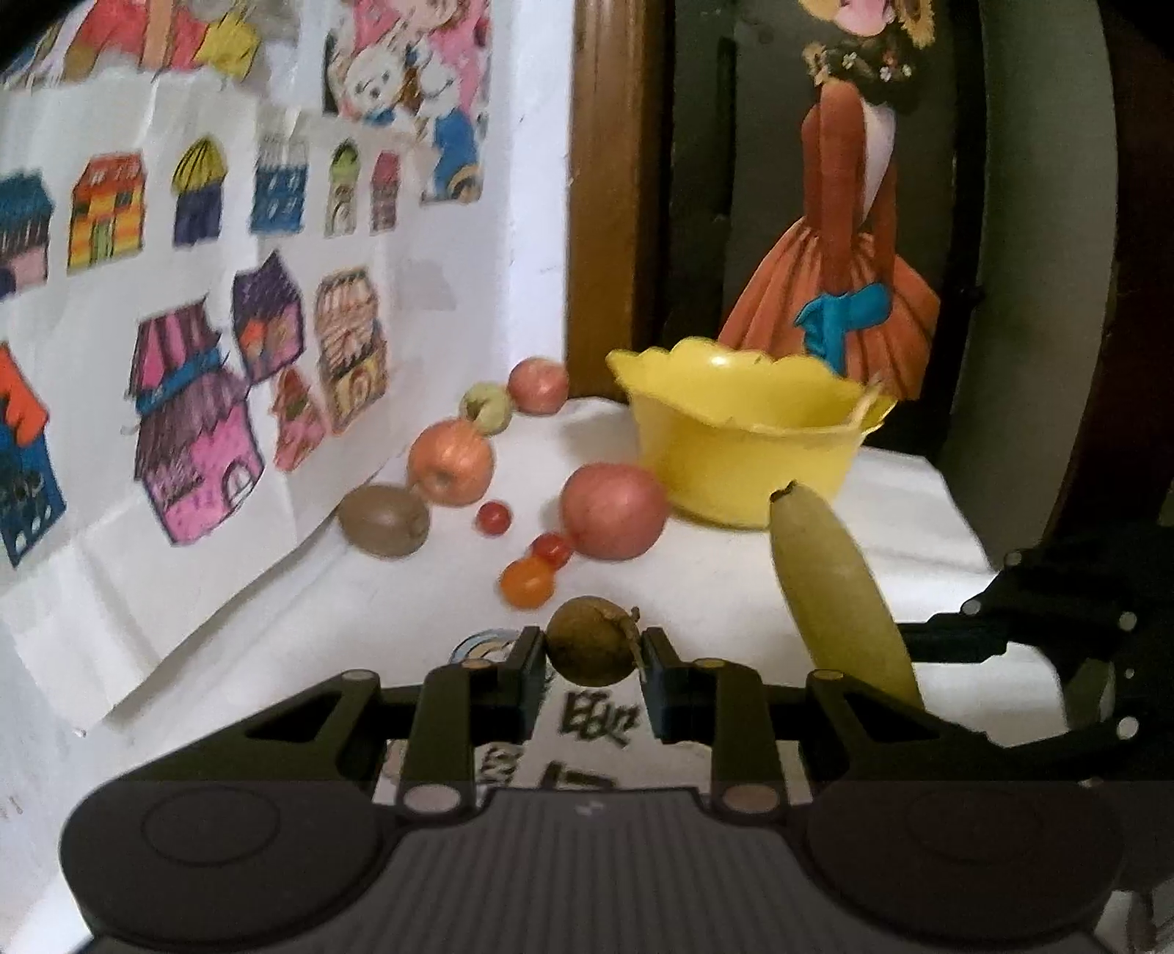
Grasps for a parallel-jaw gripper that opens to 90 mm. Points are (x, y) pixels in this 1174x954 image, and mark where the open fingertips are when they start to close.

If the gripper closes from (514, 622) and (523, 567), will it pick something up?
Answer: Yes

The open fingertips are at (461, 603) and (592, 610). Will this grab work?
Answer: No

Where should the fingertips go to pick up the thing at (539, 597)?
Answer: [[486, 592], [571, 592]]

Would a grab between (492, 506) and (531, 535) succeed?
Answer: No

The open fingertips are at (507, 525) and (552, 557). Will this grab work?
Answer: No

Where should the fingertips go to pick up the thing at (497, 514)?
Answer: [[465, 525], [524, 528]]

